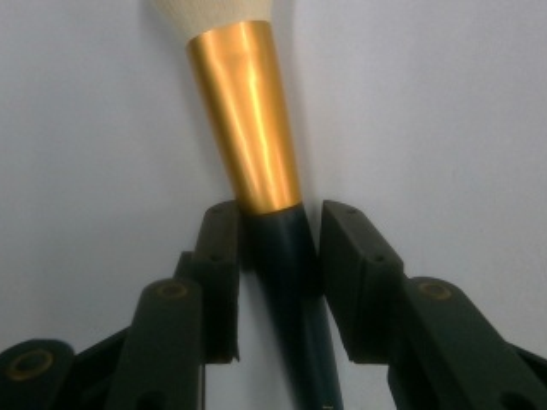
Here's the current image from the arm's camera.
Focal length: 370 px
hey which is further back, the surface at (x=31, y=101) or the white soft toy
I can't answer that: there isn't a white soft toy in the photo.
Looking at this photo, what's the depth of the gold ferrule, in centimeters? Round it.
9cm
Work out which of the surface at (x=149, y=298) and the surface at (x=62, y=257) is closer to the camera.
the surface at (x=149, y=298)
